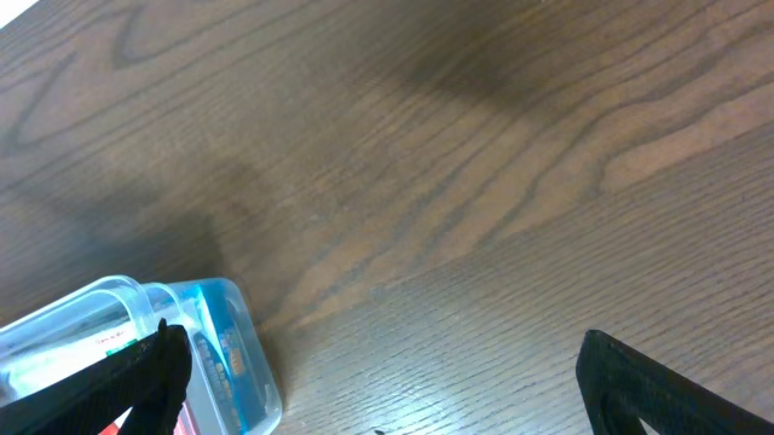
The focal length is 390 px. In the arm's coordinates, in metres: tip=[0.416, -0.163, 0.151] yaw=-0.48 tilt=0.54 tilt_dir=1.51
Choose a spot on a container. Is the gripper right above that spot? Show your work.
Container: at (57, 340)
Where the gripper would land: (443, 285)
Error right in the image: about -0.212 m
Error up in the image: about -0.030 m
Image right, in the arm's axes = (cos(yaw), sin(yaw)) = (cos(-0.48), sin(-0.48)) = (0.887, -0.462)
Image up, in the arm's axes = (-sin(yaw), cos(yaw)) = (0.462, 0.887)
Move = error right * image right + error up * image up = -0.212 * (0.887, -0.462) + (-0.030) * (0.462, 0.887) = (-0.202, 0.071) m
New position = tip + move = (0.416, -0.163) + (-0.202, 0.071) = (0.214, -0.092) m
Distance to move = sqrt((-0.202)^2 + 0.071^2) = 0.214 m
Lined up (within 0.02 m)? 0.214 >= 0.02, so no
